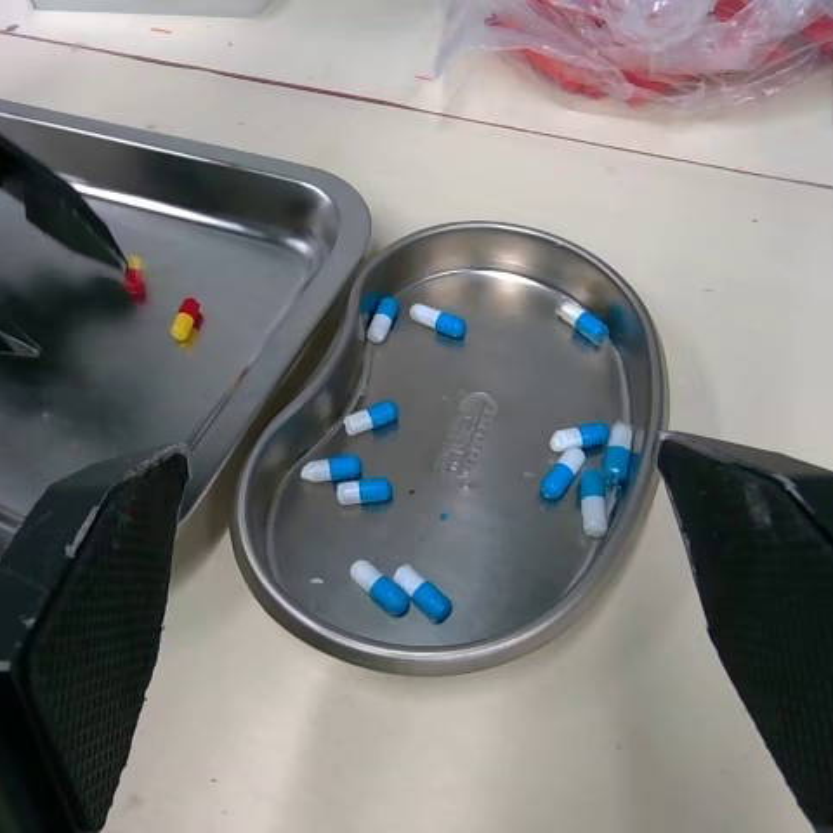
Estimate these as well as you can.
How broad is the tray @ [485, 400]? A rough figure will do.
Approx. 11 centimetres.
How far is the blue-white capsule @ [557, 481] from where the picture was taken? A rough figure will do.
Approx. 21 centimetres.
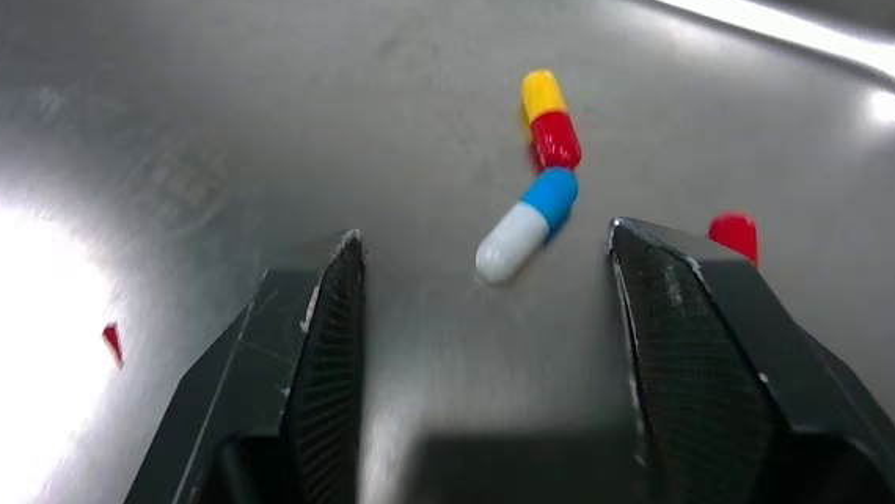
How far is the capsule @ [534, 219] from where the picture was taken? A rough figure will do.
Approx. 10 centimetres.
